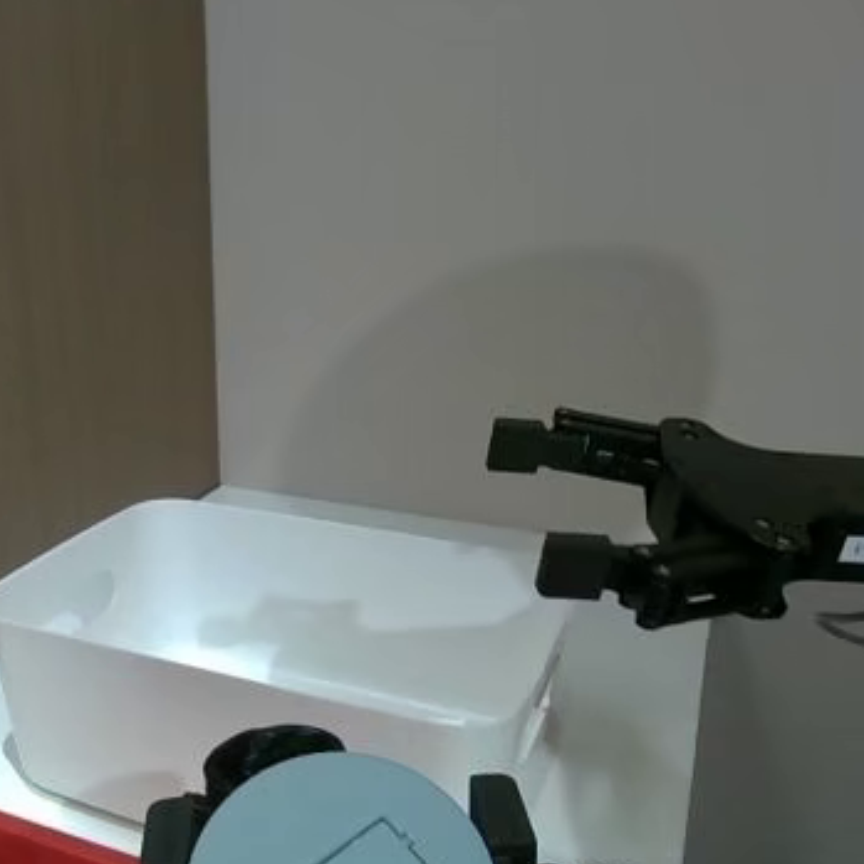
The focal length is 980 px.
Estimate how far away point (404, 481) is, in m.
0.941
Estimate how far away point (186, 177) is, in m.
0.893
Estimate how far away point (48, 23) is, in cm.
69.7
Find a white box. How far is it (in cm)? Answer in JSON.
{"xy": [181, 625], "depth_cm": 68.8}
